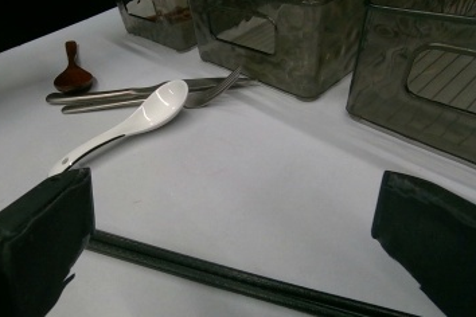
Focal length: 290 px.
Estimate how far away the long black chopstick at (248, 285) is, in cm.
13.2
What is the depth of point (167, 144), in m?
0.233
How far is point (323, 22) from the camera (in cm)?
19.5
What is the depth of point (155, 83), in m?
0.309
